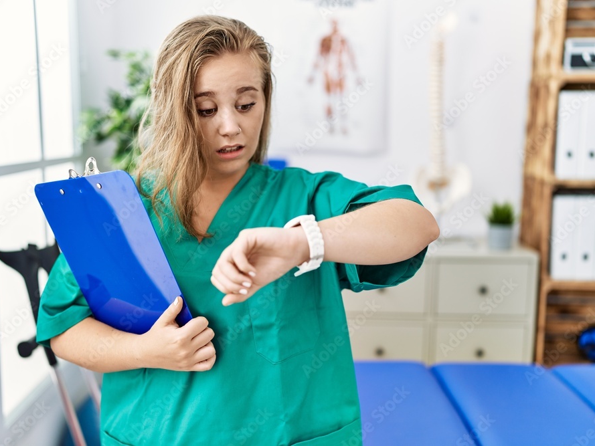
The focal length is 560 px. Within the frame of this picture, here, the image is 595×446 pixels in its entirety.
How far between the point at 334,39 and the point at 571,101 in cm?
105

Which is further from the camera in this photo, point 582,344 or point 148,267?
point 582,344

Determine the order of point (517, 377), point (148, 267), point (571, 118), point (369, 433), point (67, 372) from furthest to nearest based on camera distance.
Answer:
1. point (571, 118)
2. point (67, 372)
3. point (517, 377)
4. point (369, 433)
5. point (148, 267)

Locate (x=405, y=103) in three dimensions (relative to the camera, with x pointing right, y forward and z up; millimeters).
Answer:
(512, 2665, 566)

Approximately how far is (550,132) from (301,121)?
3.56 feet

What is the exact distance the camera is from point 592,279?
2425 millimetres

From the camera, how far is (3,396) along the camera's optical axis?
4.59ft

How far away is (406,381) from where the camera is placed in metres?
1.54

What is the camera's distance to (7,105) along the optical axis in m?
1.47

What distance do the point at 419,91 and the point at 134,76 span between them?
130 cm

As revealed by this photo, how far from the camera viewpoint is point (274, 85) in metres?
1.04

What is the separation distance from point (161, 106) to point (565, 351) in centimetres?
237

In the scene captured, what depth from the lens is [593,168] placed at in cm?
237

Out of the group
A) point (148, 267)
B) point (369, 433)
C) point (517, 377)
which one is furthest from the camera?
point (517, 377)

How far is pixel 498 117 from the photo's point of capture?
2.67 meters

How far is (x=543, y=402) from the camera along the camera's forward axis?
54.5 inches

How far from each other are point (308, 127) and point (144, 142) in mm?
1706

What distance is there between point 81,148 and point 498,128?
74.9 inches

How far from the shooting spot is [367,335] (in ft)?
8.11

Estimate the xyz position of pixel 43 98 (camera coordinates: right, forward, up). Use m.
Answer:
(-0.87, 1.91, 0.43)

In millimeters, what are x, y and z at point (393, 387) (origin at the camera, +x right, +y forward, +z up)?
(257, 1505, -440)

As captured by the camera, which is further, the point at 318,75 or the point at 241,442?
the point at 318,75

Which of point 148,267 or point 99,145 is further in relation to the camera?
point 99,145
